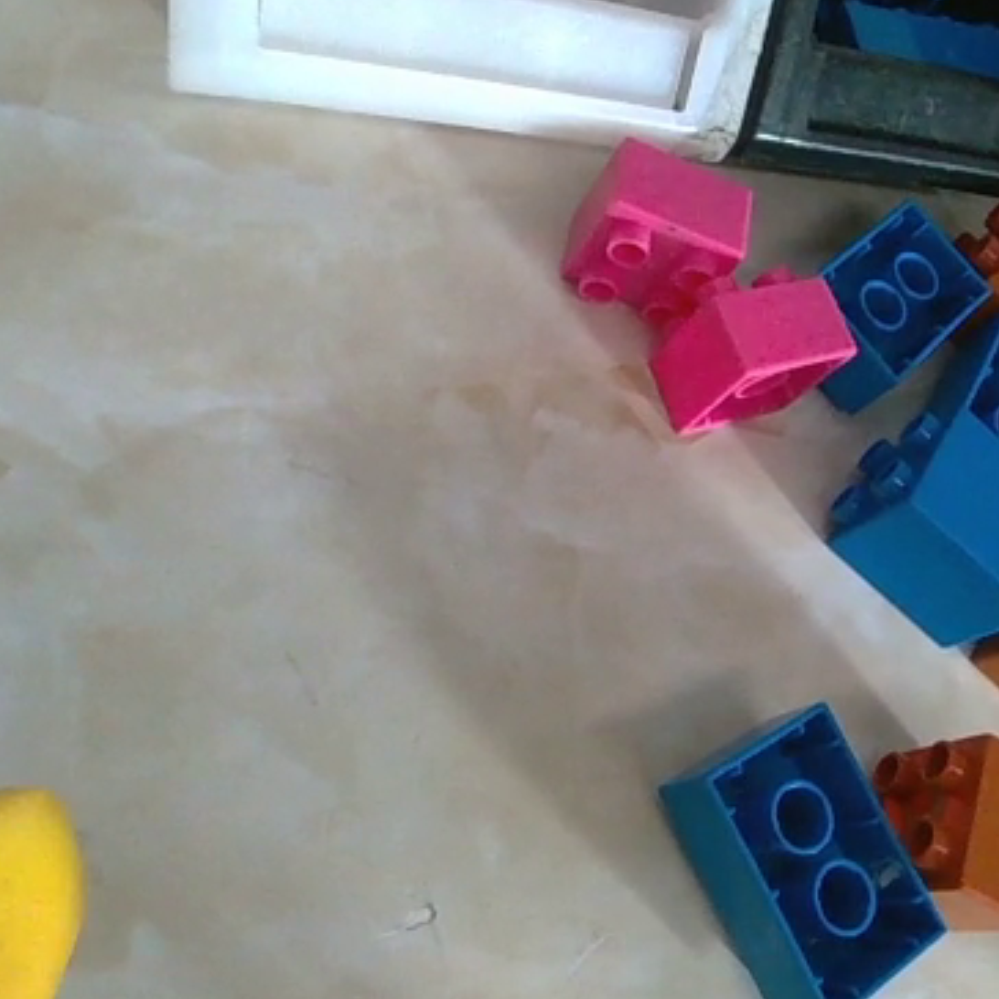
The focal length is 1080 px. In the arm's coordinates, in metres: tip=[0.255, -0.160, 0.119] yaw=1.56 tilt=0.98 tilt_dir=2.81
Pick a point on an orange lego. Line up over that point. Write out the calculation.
Orange lego: pixel (970, 805)
Spot straight below the gripper: (342, 913)
Error right in the image ≈ 0.110 m
Error up in the image ≈ 0.020 m
Image right, in the arm's axes = (cos(yaw), sin(yaw)) = (cos(1.56), sin(1.56)) = (0.011, 1.000)
Image up, in the arm's axes = (-sin(yaw), cos(yaw)) = (-1.000, 0.011)
Move = error right × image right + error up × image up = 0.110 × (0.011, 1.000) + 0.020 × (-1.000, 0.011) = (-0.019, 0.110) m
Target = tip + move = (0.255, -0.160) + (-0.019, 0.110) = (0.236, -0.050) m
Distance to move = √((-0.019)² + 0.110²) = 0.112 m
Lined up to begin with (within 0.02 m)? 0.112 ≥ 0.02, so no
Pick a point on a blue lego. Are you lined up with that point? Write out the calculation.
Blue lego: pixel (824, 904)
Spot straight below the gripper: (342, 913)
Error right in the image ≈ 0.085 m
Error up in the image ≈ 0.003 m
Image right, in the arm's axes = (cos(yaw), sin(yaw)) = (cos(1.56), sin(1.56)) = (0.011, 1.000)
Image up, in the arm's axes = (-sin(yaw), cos(yaw)) = (-1.000, 0.011)
Move = error right × image right + error up × image up = 0.085 × (0.011, 1.000) + 0.003 × (-1.000, 0.011) = (-0.002, 0.085) m
Target = tip + move = (0.255, -0.160) + (-0.002, 0.085) = (0.253, -0.075) m
Distance to move = √((-0.002)² + 0.085²) = 0.085 m
Lined up (within 0.02 m)? 0.085 ≥ 0.02, so no
